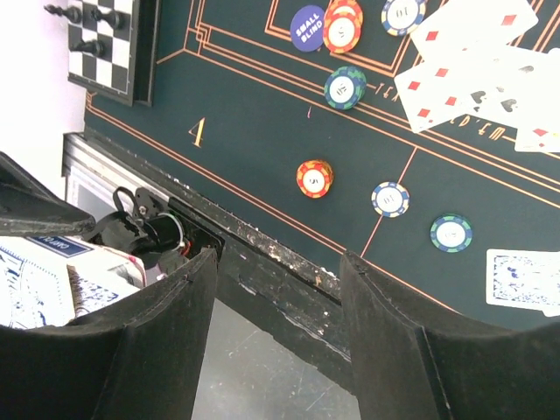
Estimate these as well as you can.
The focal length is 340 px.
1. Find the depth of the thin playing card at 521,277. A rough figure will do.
35 cm
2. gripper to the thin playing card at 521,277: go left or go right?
right
